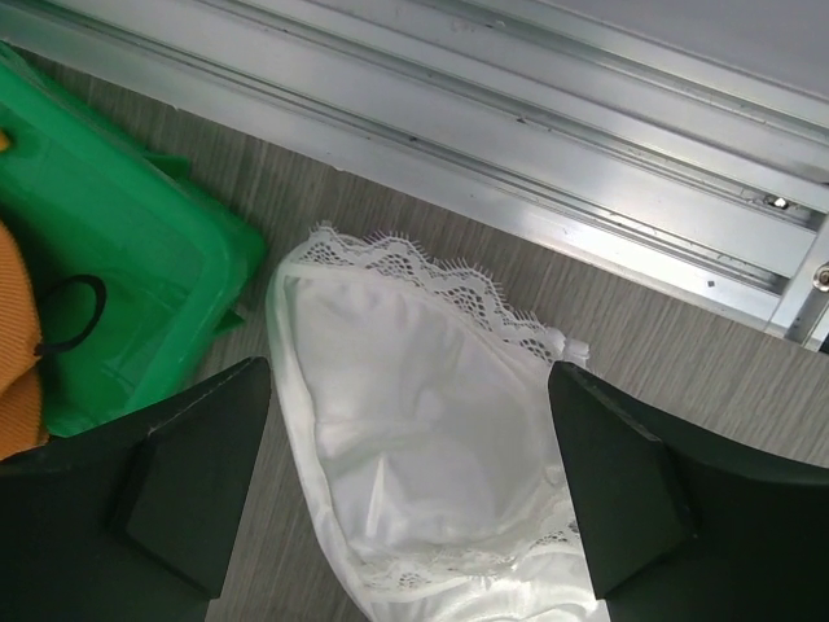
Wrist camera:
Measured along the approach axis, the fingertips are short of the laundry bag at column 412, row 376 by 0.035 m.
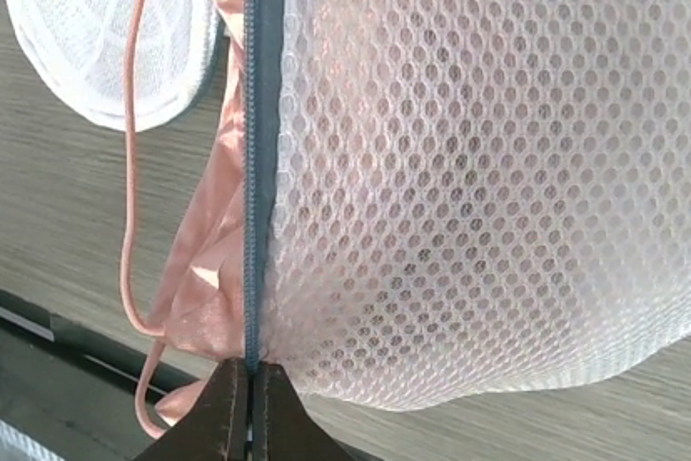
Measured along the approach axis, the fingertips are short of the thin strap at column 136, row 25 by 0.189 m.
